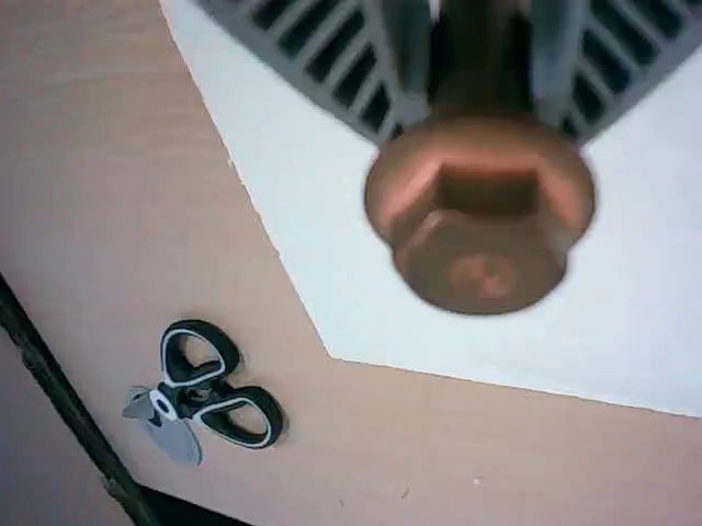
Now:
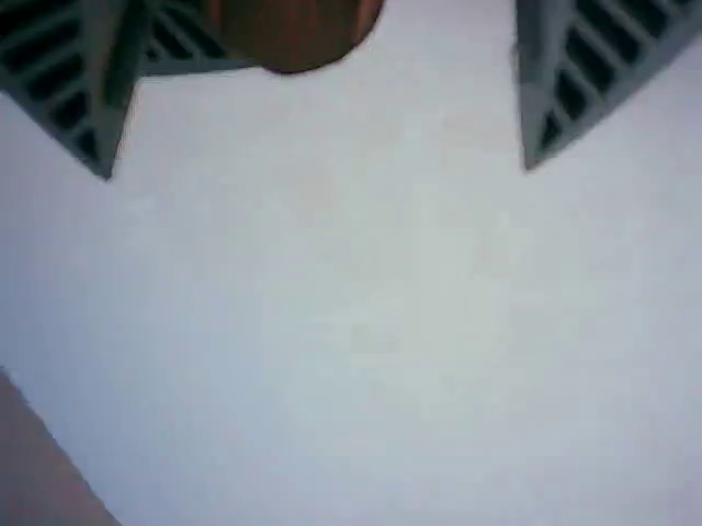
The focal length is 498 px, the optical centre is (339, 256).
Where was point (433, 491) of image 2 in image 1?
out of view
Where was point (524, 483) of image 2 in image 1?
out of view
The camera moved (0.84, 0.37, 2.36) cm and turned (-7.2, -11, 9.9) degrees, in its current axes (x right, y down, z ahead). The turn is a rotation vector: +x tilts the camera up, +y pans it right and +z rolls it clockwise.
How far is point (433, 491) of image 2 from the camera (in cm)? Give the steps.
In image 1: out of view, so can't triangulate
Estimated depth ≈ 22.5 cm
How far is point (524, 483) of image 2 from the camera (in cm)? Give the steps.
In image 1: out of view, so can't triangulate
Estimated depth ≈ 24.6 cm
